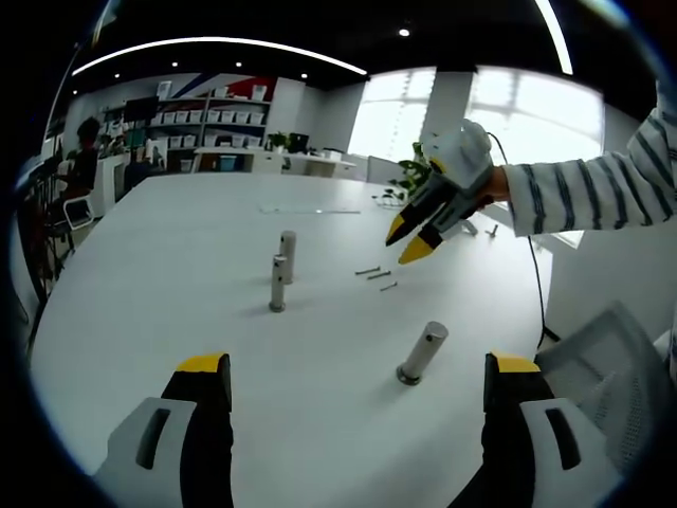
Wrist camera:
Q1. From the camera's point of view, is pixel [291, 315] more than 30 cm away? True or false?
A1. False

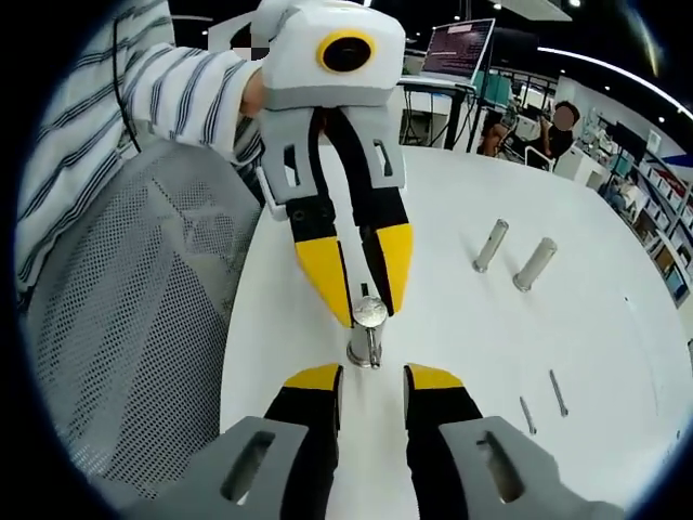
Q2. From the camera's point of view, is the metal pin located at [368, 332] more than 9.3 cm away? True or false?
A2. True

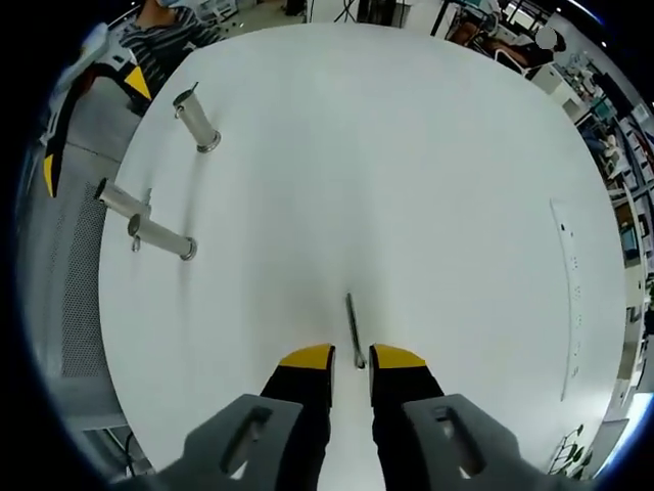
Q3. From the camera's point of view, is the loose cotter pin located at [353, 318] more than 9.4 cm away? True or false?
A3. True

